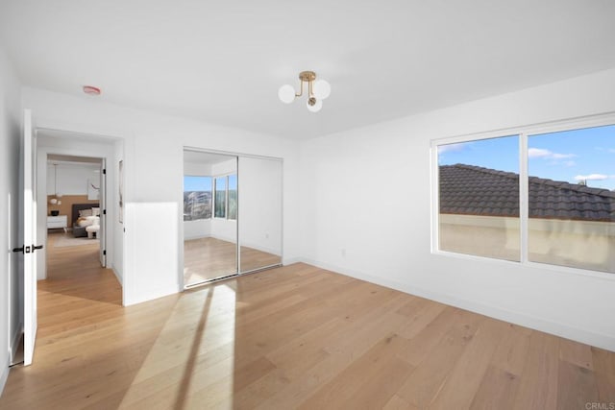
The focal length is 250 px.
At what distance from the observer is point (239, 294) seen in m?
3.54

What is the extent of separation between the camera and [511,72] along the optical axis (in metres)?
2.31

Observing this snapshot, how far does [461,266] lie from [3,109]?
460 cm

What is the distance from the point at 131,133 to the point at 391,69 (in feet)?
10.3

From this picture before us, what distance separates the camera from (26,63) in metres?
2.17

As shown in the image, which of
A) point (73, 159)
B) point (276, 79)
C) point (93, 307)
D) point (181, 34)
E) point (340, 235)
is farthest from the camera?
point (73, 159)

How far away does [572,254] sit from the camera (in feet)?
8.41

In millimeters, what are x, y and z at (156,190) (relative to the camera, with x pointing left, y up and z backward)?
(2044, 195, -3400)

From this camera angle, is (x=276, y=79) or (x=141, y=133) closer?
(x=276, y=79)

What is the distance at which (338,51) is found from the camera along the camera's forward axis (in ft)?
6.54

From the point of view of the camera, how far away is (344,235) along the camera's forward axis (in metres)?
4.45

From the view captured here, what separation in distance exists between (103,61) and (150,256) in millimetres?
2286

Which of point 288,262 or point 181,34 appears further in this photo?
point 288,262

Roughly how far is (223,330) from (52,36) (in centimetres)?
280

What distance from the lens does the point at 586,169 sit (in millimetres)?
2506

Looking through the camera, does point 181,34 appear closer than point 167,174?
Yes

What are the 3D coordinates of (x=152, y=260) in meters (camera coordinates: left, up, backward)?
(2.08, -0.75, -3.37)

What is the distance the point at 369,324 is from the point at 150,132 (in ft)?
11.9

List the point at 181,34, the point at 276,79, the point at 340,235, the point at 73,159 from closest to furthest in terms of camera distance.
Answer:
the point at 181,34
the point at 276,79
the point at 340,235
the point at 73,159

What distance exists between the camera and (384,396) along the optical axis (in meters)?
1.76

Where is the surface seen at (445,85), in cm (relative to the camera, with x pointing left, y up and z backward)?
(-142, 123, -260)

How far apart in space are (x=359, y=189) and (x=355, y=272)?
4.57 ft

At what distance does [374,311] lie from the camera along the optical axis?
303 cm
